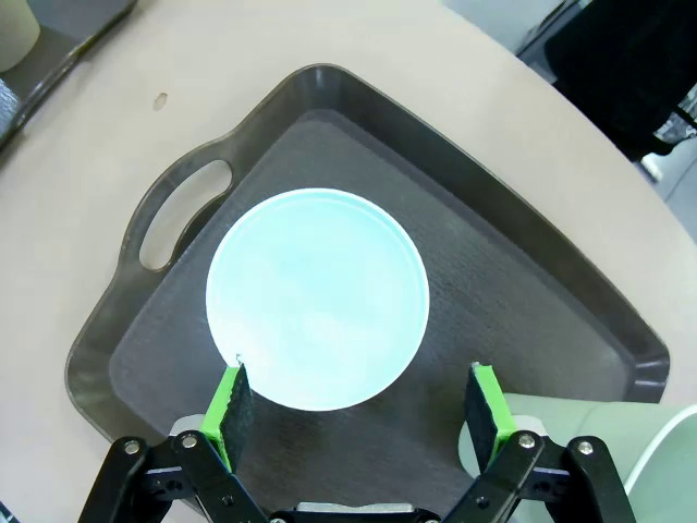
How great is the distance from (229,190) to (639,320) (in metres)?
0.328

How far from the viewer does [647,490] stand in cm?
14.0

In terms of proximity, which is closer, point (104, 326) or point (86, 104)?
point (104, 326)

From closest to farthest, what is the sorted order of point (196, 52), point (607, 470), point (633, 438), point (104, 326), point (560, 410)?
point (607, 470)
point (633, 438)
point (560, 410)
point (104, 326)
point (196, 52)

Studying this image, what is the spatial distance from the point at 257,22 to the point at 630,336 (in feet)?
1.340

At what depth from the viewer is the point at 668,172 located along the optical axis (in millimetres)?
1240

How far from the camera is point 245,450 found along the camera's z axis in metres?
0.230

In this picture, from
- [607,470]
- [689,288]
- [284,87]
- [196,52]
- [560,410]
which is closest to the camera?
[607,470]

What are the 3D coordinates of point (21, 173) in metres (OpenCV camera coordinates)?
(-0.269, -0.085, 0.235)

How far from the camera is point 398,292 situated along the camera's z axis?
20.2 cm

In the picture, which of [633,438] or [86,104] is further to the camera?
[86,104]

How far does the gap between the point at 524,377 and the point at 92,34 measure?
1.526 feet

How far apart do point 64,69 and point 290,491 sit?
1.262 ft

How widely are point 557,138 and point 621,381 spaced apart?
0.220m

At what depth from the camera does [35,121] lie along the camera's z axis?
9.50 inches

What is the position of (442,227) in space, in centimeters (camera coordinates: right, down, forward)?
(6.5, -3.5, 26.9)

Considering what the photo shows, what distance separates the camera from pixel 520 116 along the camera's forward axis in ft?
0.983

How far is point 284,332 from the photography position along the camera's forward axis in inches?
7.51

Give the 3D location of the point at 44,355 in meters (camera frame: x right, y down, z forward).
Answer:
(-0.222, 0.057, 0.222)

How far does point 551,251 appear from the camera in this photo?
26.3cm

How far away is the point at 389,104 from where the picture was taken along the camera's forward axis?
249 millimetres

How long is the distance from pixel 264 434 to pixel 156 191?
6.44 inches

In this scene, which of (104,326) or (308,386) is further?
(104,326)
